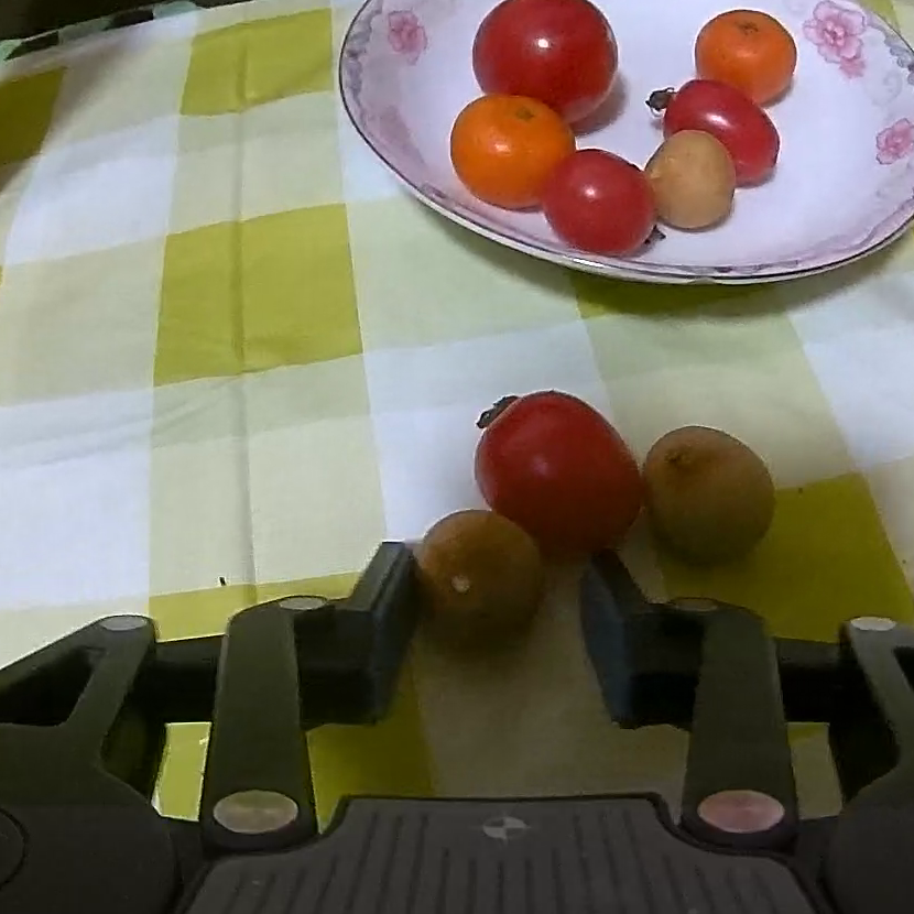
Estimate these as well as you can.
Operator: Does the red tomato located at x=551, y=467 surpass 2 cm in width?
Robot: Yes
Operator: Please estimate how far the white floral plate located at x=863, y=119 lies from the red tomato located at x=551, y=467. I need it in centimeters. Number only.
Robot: 16.9
